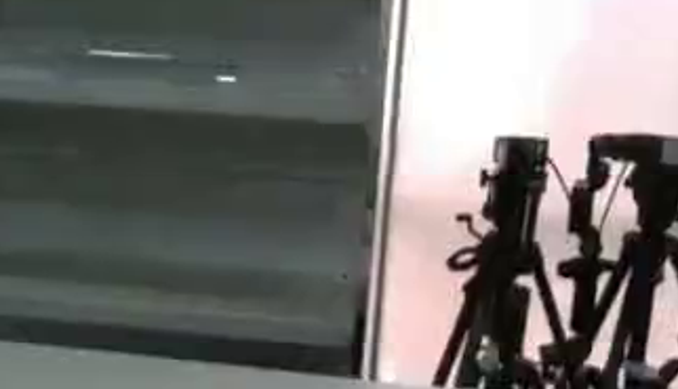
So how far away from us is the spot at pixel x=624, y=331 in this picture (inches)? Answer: 47 inches
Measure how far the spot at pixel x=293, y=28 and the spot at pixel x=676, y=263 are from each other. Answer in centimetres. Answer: 89 centimetres
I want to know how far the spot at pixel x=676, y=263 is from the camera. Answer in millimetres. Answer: 1230 millimetres
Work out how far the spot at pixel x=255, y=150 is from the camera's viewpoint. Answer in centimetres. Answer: 150 centimetres
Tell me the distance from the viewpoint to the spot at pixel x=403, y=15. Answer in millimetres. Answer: 1046 millimetres
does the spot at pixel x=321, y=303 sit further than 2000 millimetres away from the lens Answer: Nope
